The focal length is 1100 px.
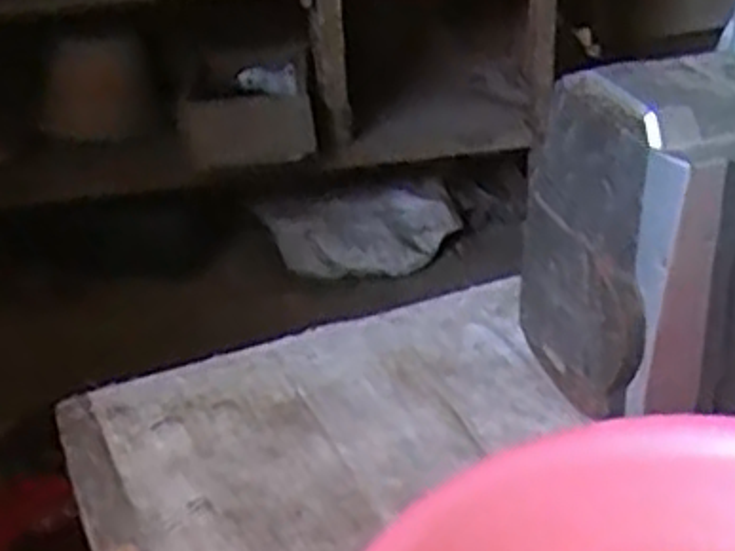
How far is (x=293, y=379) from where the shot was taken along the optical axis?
37.66 inches

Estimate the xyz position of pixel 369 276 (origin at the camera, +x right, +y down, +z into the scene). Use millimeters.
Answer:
(4, 2, 2287)

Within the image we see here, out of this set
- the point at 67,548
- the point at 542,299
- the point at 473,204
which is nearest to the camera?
the point at 542,299

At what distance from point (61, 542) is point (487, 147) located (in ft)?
4.046

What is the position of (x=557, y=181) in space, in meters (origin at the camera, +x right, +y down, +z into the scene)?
(0.144, -0.071, 0.823)

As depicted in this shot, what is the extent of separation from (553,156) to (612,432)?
0.817 feet

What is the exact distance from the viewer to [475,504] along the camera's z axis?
66.3 cm

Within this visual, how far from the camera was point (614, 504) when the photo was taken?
2.223 ft

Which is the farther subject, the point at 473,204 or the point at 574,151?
the point at 473,204

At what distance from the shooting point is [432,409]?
0.897 meters

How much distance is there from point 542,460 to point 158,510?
298mm

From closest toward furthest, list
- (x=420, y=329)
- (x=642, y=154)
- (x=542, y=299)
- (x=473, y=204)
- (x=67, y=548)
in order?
(x=642, y=154) → (x=542, y=299) → (x=420, y=329) → (x=67, y=548) → (x=473, y=204)

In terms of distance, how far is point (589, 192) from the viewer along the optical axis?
78.7cm

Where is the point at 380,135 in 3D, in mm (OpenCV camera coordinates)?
(27, -280, 2204)

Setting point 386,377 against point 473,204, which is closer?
point 386,377

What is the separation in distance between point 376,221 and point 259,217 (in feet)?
0.793

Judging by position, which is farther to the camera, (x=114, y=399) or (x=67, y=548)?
(x=67, y=548)

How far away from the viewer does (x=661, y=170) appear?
734mm

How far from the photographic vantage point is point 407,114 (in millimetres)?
2209

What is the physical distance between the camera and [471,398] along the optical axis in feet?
2.946

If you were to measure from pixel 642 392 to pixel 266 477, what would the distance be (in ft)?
0.969

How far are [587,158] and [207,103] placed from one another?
1.402m

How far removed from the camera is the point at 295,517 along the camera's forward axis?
80.1 cm
